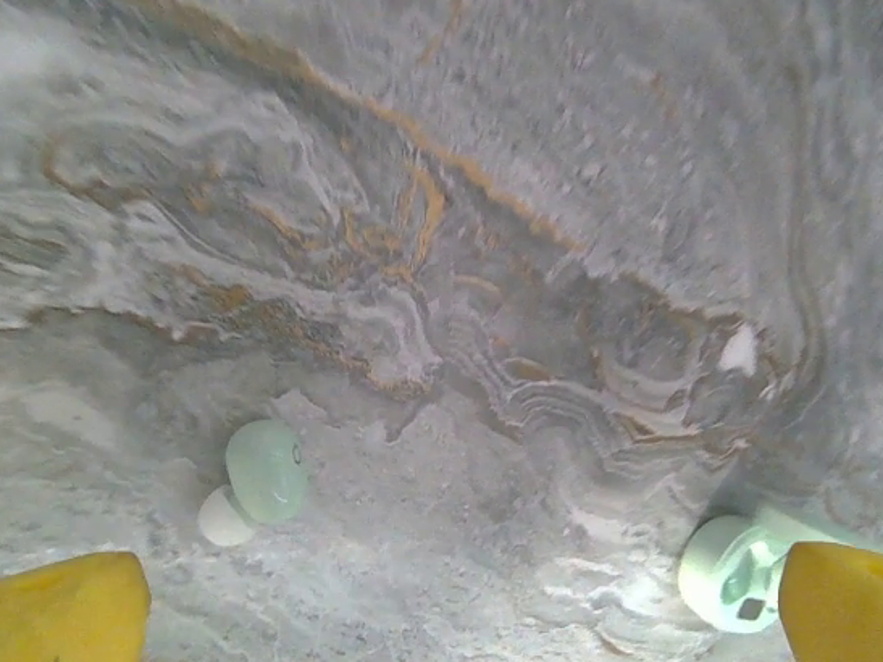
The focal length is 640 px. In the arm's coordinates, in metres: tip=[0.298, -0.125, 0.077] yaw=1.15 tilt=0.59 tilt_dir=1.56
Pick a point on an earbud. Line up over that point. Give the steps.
Earbud: at (260, 475)
Where the gripper would land: (316, 445)
Error right in the image: about -0.013 m
Error up in the image: about -0.005 m
Image right, in the arm's axes = (cos(yaw), sin(yaw)) = (cos(1.15), sin(1.15)) = (0.408, 0.913)
Image up, in the arm's axes = (-sin(yaw), cos(yaw)) = (-0.913, 0.408)
Move = error right * image right + error up * image up = -0.013 * (0.408, 0.913) + (-0.005) * (-0.913, 0.408) = (-0.001, -0.014) m
New position = tip + move = (0.298, -0.125) + (-0.001, -0.014) = (0.297, -0.139) m
Distance to move = sqrt((-0.001)^2 + (-0.014)^2) = 0.014 m
Lined up to begin with (within 0.02 m)? 0.014 < 0.02, so yes
